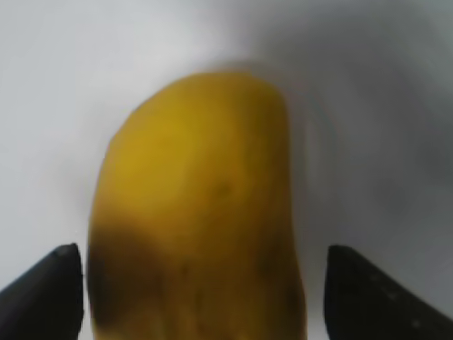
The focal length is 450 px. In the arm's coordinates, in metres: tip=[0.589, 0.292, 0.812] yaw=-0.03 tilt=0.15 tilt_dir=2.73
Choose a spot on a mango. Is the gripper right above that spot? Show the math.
Mango: at (196, 245)
Spot straight below the gripper: (202, 289)
Error right in the picture ≈ -0.001 m
Error up in the picture ≈ 0.017 m
Picture right, in the arm's axes = (cos(yaw), sin(yaw)) = (cos(-0.03), sin(-0.03)) = (1.000, -0.030)
Picture up, in the arm's axes = (-sin(yaw), cos(yaw)) = (0.030, 1.000)
Move = error right · picture right + error up · picture up = -0.001 · (1.000, -0.030) + 0.017 · (0.030, 1.000) = (0.000, 0.017) m
Goal = tip + move = (0.589, 0.292) + (0.000, 0.017) = (0.589, 0.309) m
Distance to move = √(0.000² + 0.017²) = 0.017 m
Lined up (within 0.02 m)? 0.017 < 0.02, so yes
